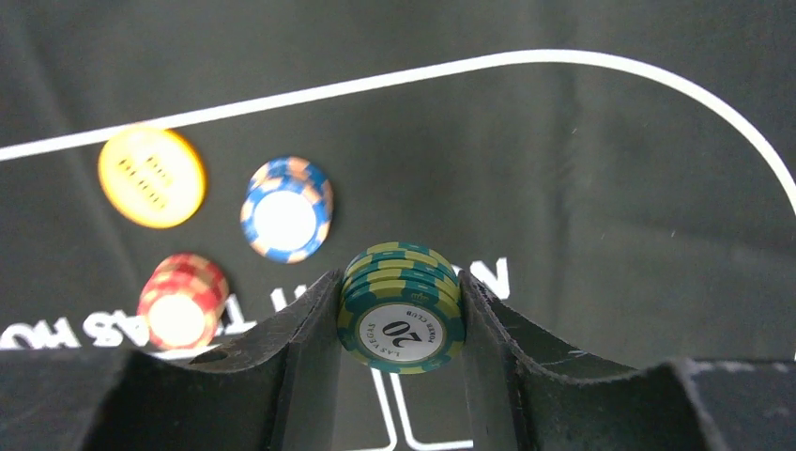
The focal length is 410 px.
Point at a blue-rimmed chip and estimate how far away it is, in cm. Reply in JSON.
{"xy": [283, 211], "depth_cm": 18.7}
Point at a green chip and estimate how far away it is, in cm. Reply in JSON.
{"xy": [399, 321], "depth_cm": 12.3}
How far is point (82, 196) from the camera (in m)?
0.203
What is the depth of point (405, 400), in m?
0.242
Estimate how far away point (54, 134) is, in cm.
19.2
